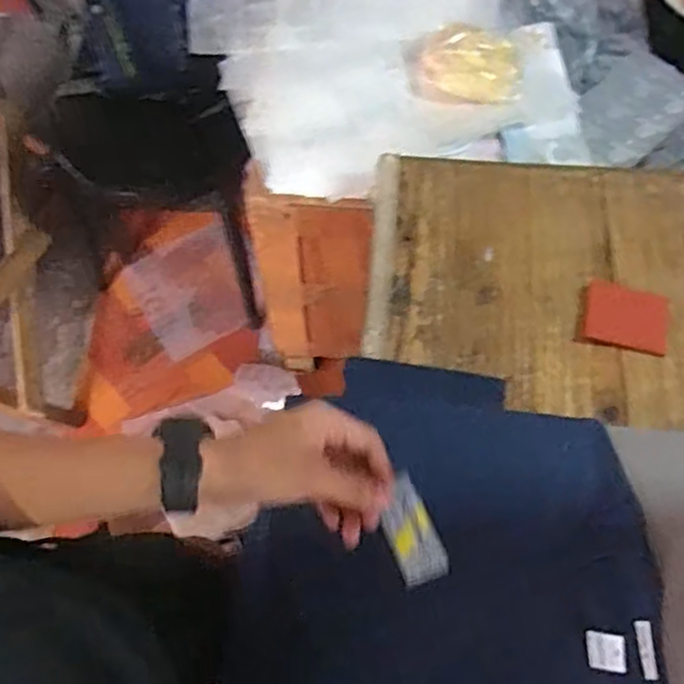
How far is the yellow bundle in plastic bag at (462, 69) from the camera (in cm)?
102.4
